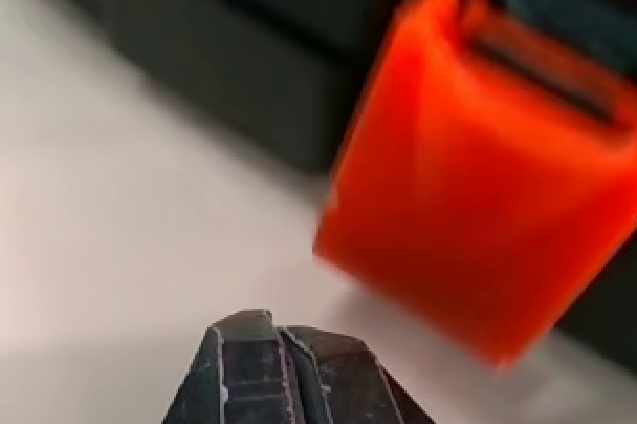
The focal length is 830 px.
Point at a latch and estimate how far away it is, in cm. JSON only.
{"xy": [501, 171], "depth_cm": 7.9}
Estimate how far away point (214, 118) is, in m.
0.129
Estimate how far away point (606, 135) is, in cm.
7.6
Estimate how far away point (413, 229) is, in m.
0.089
